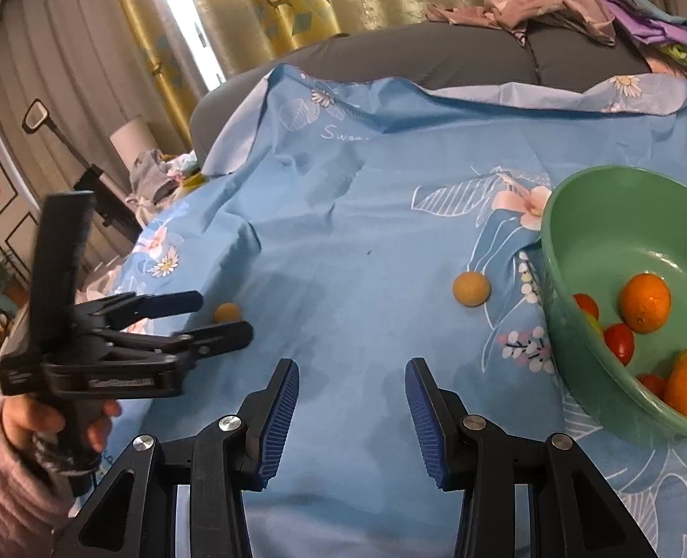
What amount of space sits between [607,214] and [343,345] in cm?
23.7

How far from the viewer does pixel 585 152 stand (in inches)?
11.16

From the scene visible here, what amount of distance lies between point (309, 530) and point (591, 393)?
0.154 metres

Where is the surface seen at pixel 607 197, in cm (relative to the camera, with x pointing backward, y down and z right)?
(-16.0, -6.4, 20.0)

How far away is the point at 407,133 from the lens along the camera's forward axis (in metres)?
0.468

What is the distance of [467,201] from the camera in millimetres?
262

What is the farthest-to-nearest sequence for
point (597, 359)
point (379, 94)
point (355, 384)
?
point (379, 94) > point (355, 384) > point (597, 359)

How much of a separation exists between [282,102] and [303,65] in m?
0.086

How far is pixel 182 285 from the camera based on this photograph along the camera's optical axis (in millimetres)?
349

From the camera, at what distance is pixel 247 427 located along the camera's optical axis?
76 millimetres

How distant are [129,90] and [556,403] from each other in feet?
5.019

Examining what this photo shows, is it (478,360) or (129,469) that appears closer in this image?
(129,469)

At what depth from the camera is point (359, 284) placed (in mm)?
263

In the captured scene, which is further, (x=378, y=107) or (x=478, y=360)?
(x=378, y=107)

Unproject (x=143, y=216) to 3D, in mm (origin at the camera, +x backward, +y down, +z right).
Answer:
(-655, -165, -519)

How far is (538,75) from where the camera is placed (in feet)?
1.212

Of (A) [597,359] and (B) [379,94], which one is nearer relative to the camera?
(A) [597,359]

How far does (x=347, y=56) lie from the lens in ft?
1.499

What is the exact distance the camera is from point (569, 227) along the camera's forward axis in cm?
17.0

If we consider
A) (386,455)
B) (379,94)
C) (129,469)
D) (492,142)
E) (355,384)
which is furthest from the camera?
(379,94)

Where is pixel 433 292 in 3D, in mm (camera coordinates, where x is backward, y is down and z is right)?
(-230, 10, 70)

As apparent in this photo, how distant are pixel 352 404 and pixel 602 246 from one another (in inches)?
9.04

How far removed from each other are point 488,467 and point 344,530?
0.097 m
